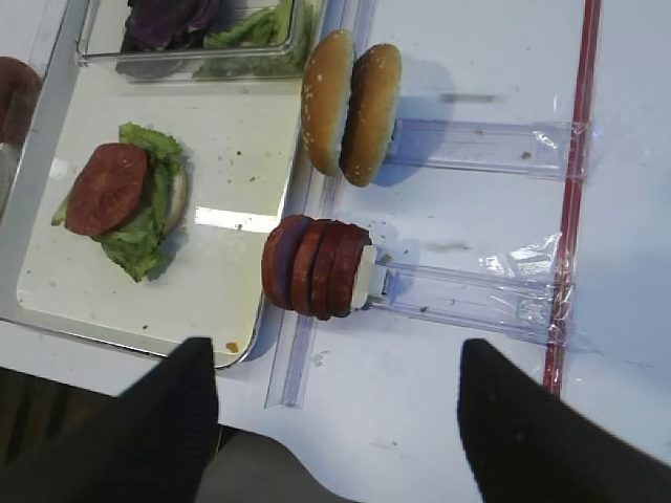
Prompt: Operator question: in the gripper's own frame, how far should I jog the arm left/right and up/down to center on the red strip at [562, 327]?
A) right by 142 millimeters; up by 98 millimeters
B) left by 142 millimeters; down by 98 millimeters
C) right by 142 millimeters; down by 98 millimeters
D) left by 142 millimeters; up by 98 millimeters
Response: C

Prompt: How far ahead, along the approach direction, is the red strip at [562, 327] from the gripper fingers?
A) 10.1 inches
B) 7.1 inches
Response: B

